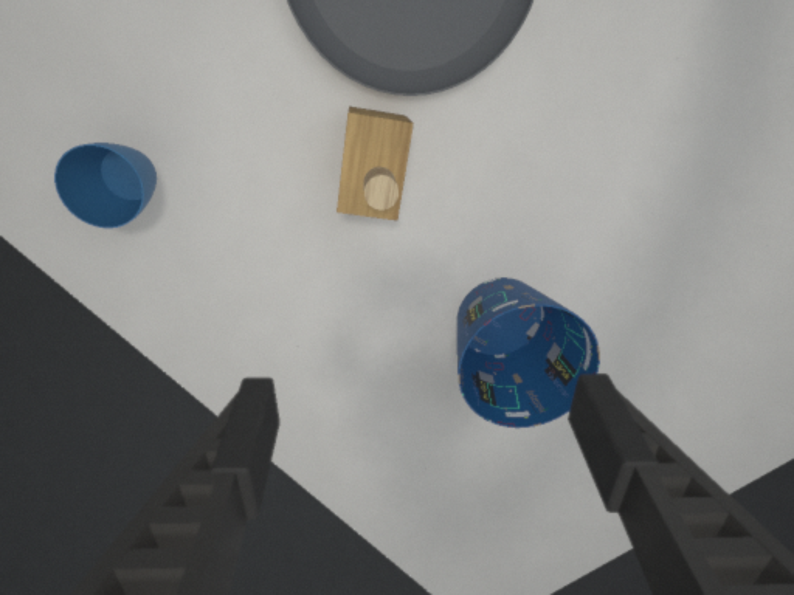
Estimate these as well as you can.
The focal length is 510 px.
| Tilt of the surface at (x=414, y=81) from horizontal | 33° |
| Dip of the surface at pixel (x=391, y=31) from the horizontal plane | 0° |
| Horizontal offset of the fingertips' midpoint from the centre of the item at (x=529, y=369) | 0.20 m |
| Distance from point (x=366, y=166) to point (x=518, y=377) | 0.26 m |
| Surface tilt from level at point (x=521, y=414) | 81° |
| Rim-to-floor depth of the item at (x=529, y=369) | 0.10 m |
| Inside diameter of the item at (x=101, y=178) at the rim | 0.06 m |
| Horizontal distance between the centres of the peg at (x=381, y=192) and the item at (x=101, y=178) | 0.21 m |
